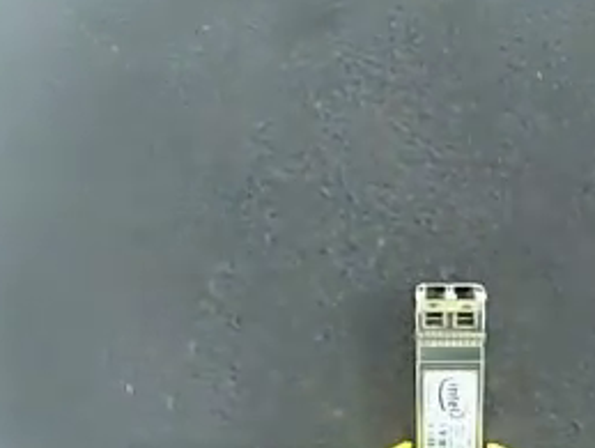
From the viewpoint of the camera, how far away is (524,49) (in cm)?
9.9

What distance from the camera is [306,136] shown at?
0.11 meters

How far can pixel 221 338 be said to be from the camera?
0.11 metres

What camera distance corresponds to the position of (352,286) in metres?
0.10

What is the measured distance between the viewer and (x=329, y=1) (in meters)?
0.12

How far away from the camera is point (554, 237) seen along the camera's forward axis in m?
0.09

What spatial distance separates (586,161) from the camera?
0.09 metres

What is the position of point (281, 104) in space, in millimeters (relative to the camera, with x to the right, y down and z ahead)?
(-5, -29, 117)

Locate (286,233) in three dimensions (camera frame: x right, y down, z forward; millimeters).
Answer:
(-3, 2, 112)

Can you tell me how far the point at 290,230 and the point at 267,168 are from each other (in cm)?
1.6

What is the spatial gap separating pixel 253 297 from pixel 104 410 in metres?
0.06

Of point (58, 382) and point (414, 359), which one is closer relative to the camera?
point (414, 359)

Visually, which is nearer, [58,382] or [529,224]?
[529,224]

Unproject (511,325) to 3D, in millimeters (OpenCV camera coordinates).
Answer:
(44, 21, 92)

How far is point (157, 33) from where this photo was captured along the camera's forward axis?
136 mm

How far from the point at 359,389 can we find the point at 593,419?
0.05 metres

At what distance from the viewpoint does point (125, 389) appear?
0.403 ft

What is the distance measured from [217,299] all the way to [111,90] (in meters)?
0.07

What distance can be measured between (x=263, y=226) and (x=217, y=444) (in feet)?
0.18
